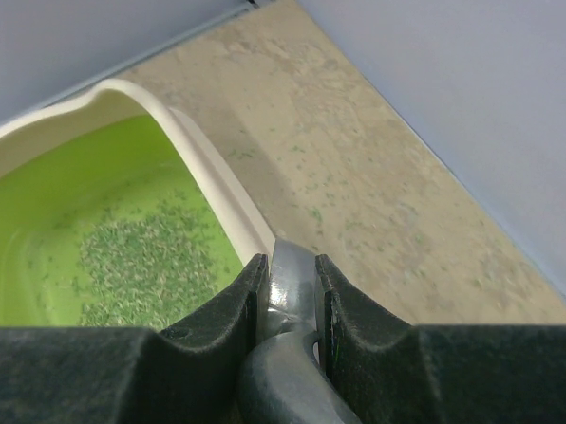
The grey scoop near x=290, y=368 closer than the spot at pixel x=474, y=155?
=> Yep
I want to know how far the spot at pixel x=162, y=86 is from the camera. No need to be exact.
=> 21 inches
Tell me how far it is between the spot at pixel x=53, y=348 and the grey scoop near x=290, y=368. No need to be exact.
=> 2 inches
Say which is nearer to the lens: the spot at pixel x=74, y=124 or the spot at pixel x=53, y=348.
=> The spot at pixel x=53, y=348
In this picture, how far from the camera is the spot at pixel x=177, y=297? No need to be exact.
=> 16 inches
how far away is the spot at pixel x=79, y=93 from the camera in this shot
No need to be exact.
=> 22 inches
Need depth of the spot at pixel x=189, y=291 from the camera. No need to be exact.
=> 16 inches
